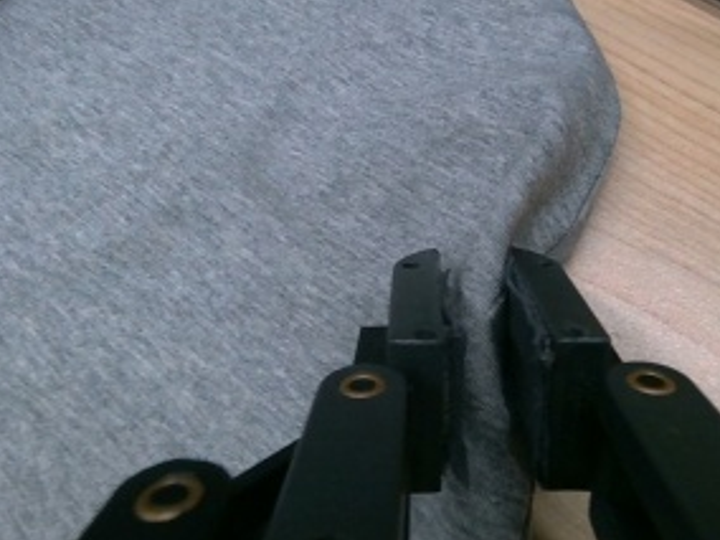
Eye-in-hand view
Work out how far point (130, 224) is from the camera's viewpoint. 12.2 centimetres
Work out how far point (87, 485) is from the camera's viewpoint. 9.8 centimetres
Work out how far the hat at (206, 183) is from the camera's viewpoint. 12.3 centimetres
